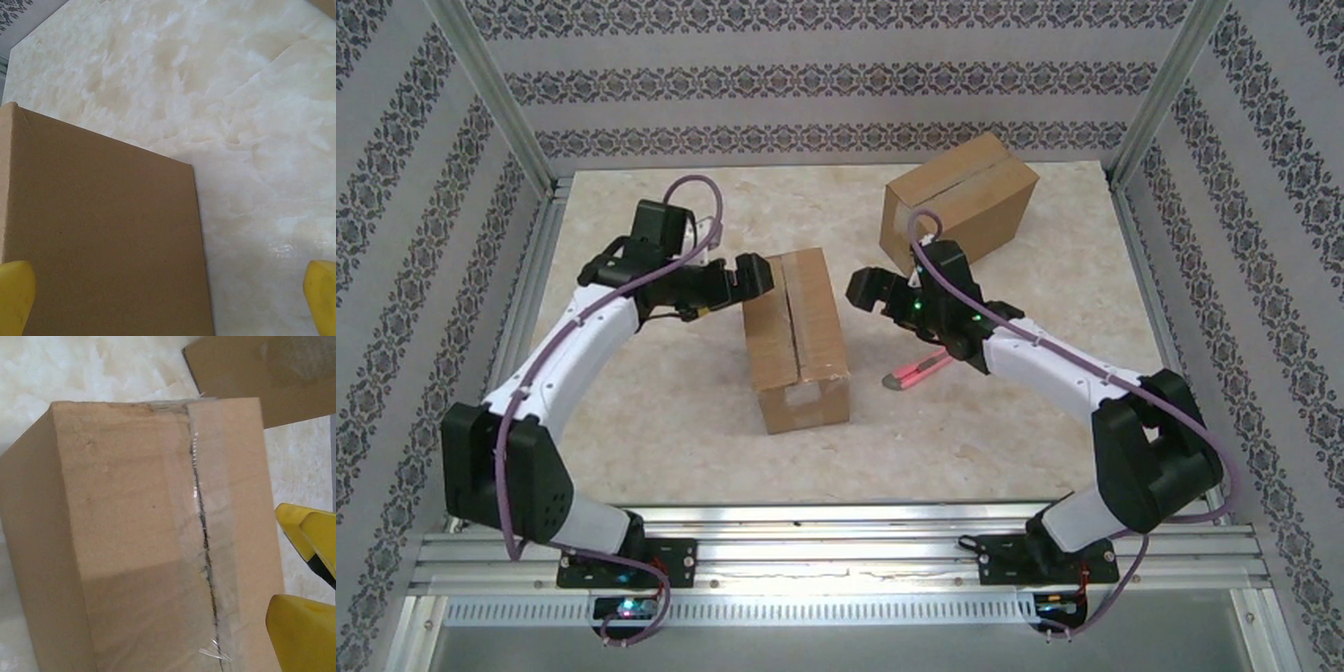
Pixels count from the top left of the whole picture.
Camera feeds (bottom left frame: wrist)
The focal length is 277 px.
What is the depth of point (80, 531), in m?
0.105
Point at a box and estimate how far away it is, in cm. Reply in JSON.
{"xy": [139, 546], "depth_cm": 11.9}
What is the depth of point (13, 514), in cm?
19.1
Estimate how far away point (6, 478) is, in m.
0.188
